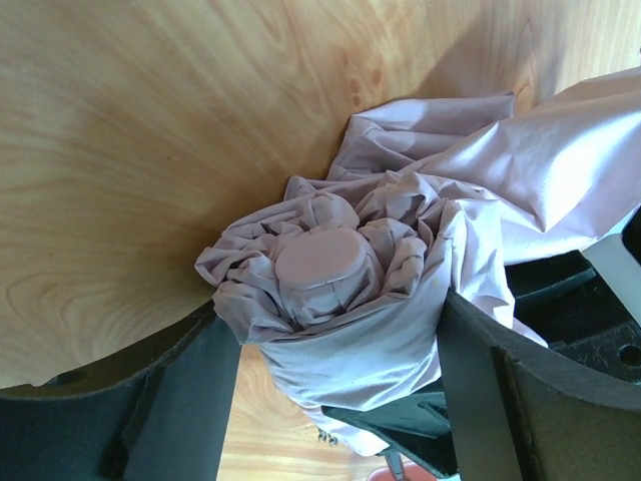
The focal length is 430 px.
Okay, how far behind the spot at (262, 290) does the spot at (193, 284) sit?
The front-to-back separation from the spot at (262, 290) back to the spot at (193, 284) is 2.1 cm.
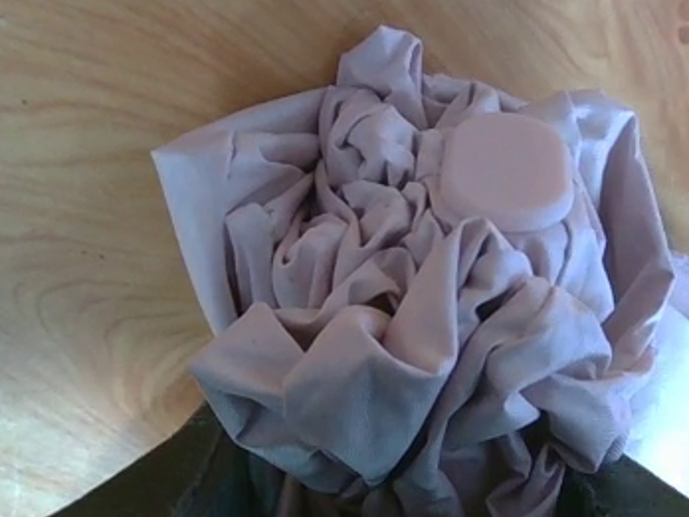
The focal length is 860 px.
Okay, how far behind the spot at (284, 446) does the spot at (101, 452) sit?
The front-to-back separation from the spot at (284, 446) back to the spot at (101, 452) is 5.9 cm.
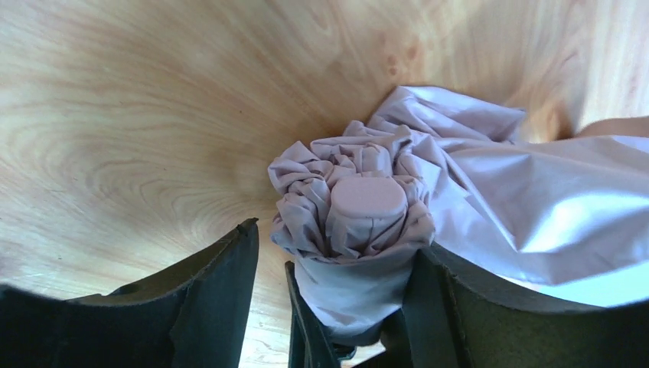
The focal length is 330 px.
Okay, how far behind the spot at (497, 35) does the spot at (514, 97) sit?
The front-to-back separation from the spot at (497, 35) back to the spot at (514, 97) is 4.0 cm.
